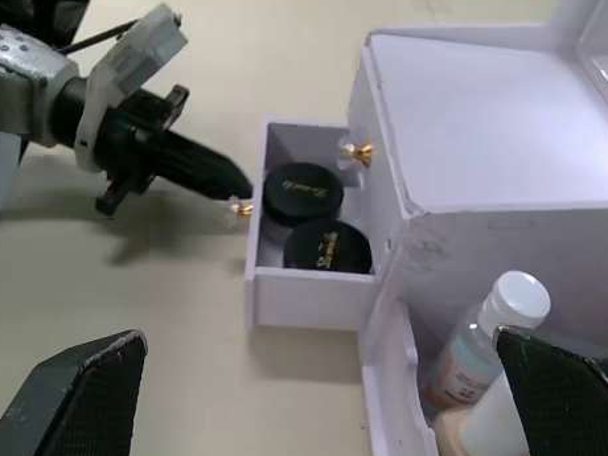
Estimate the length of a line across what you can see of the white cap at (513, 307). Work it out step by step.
Real span ≈ 2.1 cm
Edges: (490, 292), (538, 324)
Apparent span = √((538 - 490)² + (324 - 292)²) = 58 px
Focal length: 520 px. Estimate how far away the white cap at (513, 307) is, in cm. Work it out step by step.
Depth = focal length × real span / apparent span = 520 × 2.1 / 58 = 18.8 cm
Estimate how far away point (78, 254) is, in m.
0.340
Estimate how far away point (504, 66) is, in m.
0.288
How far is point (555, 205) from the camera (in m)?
0.218
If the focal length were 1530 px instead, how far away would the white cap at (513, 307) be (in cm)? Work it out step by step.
Depth = focal length × real span / apparent span = 1530 × 2.1 / 58 = 55.4 cm
